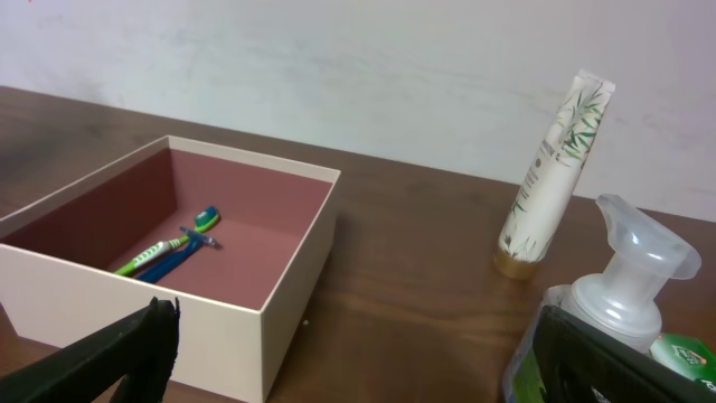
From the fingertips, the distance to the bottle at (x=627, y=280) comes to one hundred fifty-seven millimetres.
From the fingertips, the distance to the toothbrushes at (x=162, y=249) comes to three hundred millimetres.
